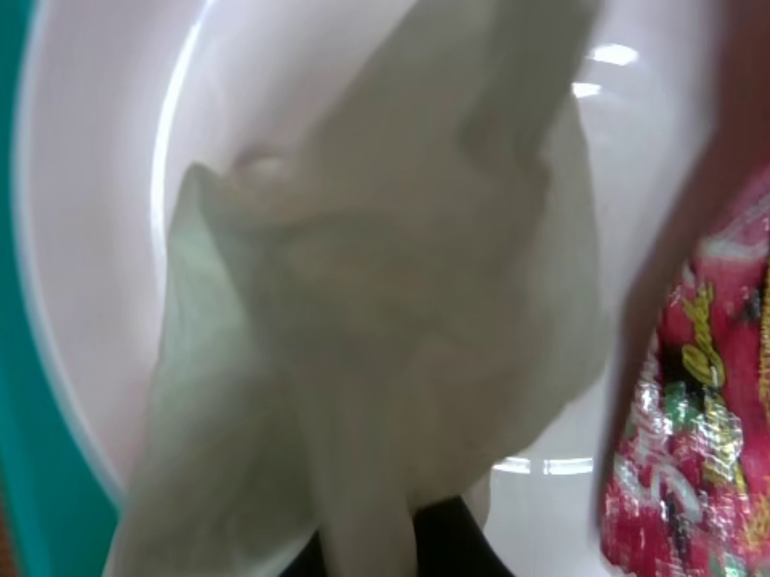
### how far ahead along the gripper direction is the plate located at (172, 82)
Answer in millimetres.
Roughly 32 millimetres.

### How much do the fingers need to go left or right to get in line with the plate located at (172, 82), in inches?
1.6 inches to the left.

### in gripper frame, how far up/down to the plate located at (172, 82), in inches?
2.5 inches up.

